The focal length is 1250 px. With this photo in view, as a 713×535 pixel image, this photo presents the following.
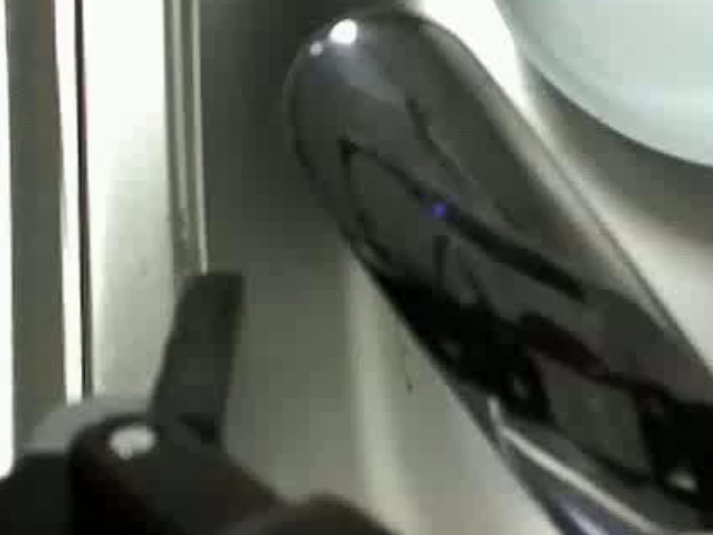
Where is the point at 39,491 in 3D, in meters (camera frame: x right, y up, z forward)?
(-0.030, -0.021, 0.118)

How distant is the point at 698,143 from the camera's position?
37.9cm

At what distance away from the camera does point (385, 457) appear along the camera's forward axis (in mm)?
405

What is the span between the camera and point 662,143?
0.36 metres

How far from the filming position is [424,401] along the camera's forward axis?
408mm

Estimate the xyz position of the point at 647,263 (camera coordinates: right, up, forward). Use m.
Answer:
(0.096, 0.002, 0.418)

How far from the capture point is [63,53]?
296 mm

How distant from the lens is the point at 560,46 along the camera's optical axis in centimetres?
40.5

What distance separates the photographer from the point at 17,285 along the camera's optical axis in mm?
293

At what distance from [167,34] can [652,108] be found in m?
0.18

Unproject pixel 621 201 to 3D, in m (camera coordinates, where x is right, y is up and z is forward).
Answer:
(0.088, 0.022, 0.419)

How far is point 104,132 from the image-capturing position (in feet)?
0.95

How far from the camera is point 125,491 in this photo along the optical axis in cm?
10.9

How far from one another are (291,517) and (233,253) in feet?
0.70
